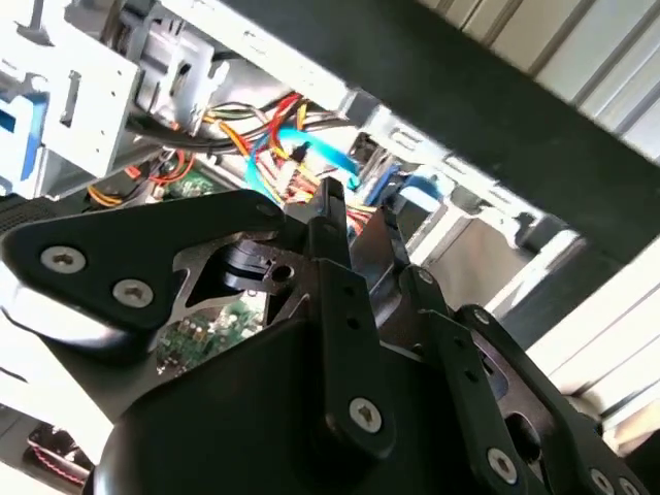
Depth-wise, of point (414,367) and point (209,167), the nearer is point (414,367).
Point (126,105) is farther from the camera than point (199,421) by 0.123m.
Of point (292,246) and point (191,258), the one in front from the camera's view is point (191,258).
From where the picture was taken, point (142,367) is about 0.071m away.
